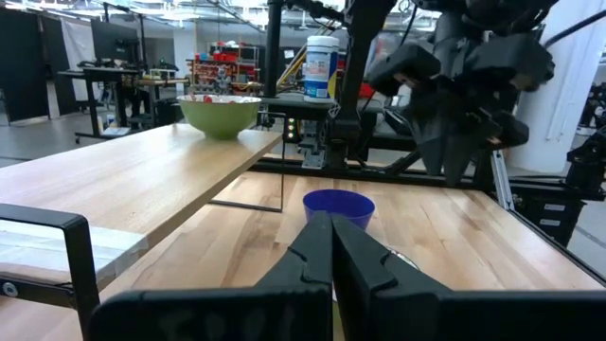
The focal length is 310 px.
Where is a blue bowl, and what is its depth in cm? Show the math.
Pixel: (344, 203)
Edge pixels: (303, 202), (373, 213)
Size in the image = √((373 - 303)² + (213 - 202)²) = 71 px
Real size ≈ 11.9 cm
Depth = focal length × real size / size in the image = 310 × 11.9 / 71 = 52.0 cm
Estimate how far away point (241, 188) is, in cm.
68.9
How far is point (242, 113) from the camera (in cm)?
40.2
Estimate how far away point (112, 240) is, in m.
0.173
